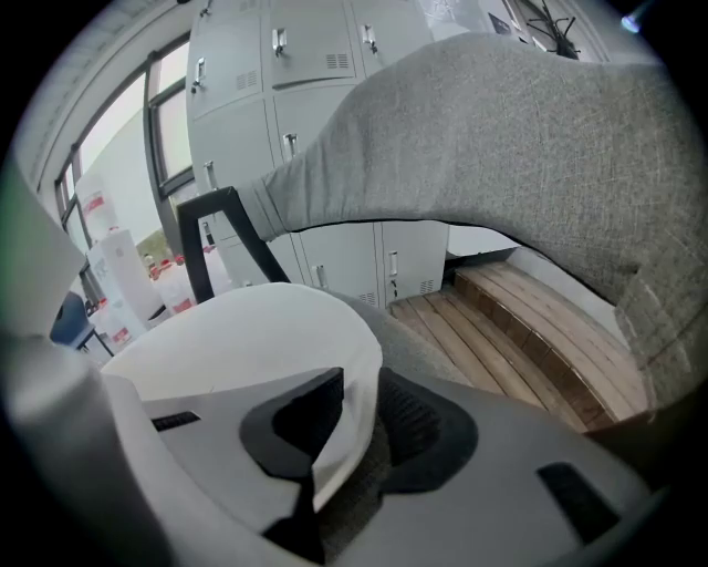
Depth to the spot at [483, 332], please. Answer: approx. 0.538 m
What depth would a depth sensor at the camera report for the spot at [497, 202]? Answer: approx. 0.113 m
How far off is the spot at [339, 173] from whoever took this picture? Answer: approx. 0.251 m
From the camera's point of view, which is nearer: the spot at [500, 226] or the spot at [279, 203]? Answer: the spot at [500, 226]
